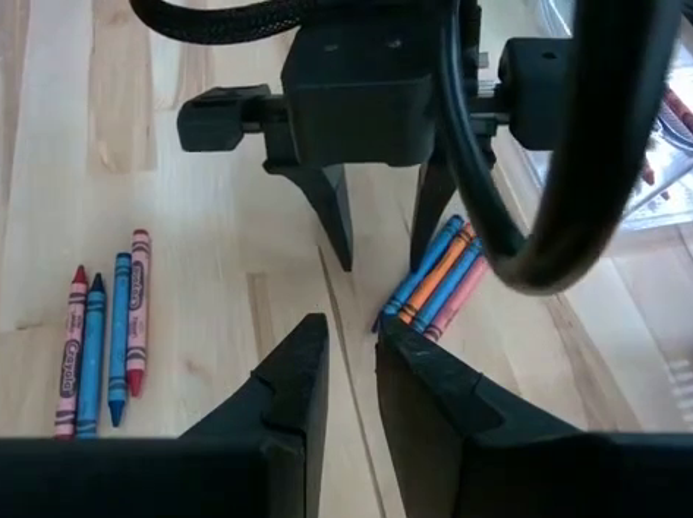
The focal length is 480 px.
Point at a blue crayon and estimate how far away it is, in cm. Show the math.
Position in the image: (123, 261)
Edges: (116, 426), (122, 254)
Apparent size = √((122 - 116)² + (426 - 254)²) = 172 px
Physical size ≈ 9.1 cm
Depth = focal length · physical size / apparent size = 480 · 9.1 / 172 = 25.4 cm
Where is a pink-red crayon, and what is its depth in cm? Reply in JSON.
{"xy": [136, 338], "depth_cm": 24.2}
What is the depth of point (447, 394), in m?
0.070
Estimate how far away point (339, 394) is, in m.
0.241
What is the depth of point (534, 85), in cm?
18.3
